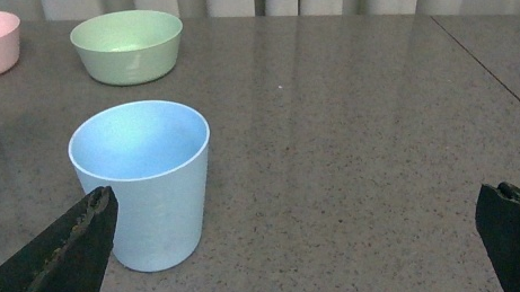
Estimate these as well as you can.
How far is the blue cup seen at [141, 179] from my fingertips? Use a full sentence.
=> From the fingertips, the distance to the blue cup seen at [141, 179] comes to 13.3 cm.
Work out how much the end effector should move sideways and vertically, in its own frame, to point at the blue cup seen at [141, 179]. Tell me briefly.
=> Go 6.0 cm left and 7.5 cm down.
